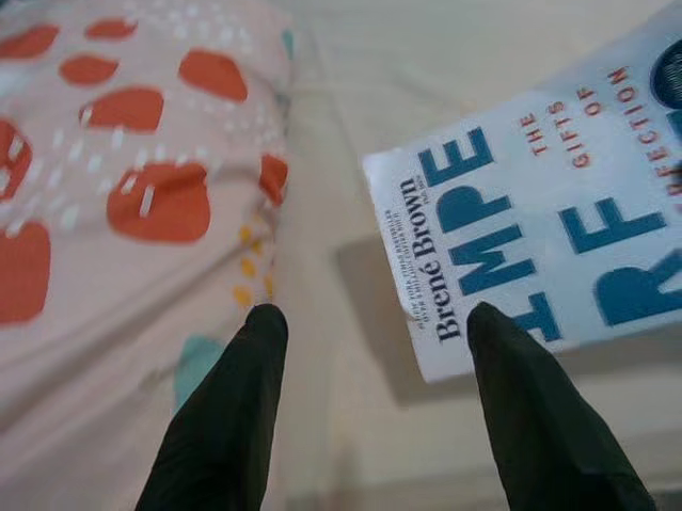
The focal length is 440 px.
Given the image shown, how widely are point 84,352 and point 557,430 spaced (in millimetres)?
210

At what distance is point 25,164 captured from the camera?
0.258m

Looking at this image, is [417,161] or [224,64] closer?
[417,161]

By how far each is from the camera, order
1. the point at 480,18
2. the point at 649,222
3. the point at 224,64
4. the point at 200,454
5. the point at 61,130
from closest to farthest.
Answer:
the point at 200,454 < the point at 649,222 < the point at 61,130 < the point at 224,64 < the point at 480,18

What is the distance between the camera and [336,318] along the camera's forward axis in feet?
0.995

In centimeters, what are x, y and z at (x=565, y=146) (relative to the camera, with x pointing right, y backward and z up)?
(11.5, -22.2, 5.6)

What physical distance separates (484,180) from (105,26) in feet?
1.182

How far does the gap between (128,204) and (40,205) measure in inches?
1.77

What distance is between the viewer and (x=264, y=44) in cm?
45.7

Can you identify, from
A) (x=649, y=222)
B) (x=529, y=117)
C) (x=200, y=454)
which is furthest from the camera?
(x=529, y=117)

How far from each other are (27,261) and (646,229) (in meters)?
0.301

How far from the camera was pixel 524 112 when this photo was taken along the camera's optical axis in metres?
0.236

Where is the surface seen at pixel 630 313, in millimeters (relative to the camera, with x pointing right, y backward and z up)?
(131, -195, -26)

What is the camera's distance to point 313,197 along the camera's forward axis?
390 millimetres

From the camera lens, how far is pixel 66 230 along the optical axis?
237 mm

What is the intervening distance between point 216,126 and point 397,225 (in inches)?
6.46

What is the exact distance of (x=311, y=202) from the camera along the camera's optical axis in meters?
0.387

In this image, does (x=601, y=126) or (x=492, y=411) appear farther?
(x=601, y=126)

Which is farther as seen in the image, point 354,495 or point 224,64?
point 224,64

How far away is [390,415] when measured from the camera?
25.5 cm

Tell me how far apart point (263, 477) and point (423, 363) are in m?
0.179

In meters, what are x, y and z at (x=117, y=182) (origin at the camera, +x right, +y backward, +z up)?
(-0.135, -0.264, 0.044)

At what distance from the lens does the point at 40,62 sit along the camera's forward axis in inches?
13.13
